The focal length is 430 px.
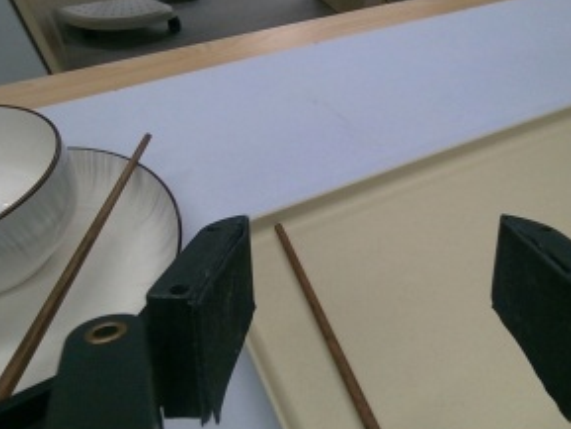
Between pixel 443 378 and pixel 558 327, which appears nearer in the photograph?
pixel 558 327

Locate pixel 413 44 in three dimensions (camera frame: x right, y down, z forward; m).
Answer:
(0.135, -0.178, 0.439)

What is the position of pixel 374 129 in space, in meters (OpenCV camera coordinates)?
(0.073, -0.069, 0.344)

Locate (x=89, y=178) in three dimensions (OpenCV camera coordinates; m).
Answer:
(-0.123, -0.022, 0.286)

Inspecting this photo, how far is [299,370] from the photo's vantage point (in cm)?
21.2

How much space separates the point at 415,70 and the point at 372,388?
0.31m

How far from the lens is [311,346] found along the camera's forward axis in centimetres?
22.0

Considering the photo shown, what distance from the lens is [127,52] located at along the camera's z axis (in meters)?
1.67

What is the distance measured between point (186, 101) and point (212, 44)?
0.14 m

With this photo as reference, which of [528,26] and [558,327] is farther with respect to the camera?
[528,26]

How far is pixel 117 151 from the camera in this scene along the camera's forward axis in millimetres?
341

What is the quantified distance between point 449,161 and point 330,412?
0.20 m

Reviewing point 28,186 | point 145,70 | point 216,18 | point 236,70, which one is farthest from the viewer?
point 216,18

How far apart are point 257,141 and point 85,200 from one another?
5.04 inches

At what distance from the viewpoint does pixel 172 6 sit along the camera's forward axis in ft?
6.24

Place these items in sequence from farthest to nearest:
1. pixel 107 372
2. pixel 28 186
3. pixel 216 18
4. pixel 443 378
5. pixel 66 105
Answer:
pixel 216 18 > pixel 66 105 > pixel 28 186 > pixel 443 378 > pixel 107 372

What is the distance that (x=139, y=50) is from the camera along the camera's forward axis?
65.84 inches

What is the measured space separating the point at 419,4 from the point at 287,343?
496mm

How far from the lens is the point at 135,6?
5.624 feet

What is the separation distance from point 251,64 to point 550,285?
1.274 ft

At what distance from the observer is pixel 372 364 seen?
211 millimetres

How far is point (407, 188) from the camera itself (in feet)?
0.96

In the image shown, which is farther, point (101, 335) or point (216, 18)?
point (216, 18)
